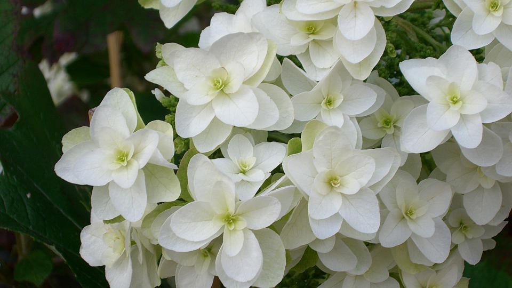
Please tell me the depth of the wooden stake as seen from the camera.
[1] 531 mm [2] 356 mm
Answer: 2
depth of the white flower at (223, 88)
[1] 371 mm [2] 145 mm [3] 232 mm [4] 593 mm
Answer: 3
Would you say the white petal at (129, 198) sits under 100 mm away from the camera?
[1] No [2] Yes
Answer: 1
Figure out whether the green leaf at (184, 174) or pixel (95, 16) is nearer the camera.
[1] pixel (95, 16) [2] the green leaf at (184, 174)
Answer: 2
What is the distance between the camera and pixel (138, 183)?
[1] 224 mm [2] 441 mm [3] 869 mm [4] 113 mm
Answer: 1
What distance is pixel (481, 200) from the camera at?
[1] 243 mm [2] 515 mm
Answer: 1
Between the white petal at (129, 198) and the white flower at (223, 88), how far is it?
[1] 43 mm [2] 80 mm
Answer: 1
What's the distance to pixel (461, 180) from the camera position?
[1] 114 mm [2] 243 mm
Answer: 2
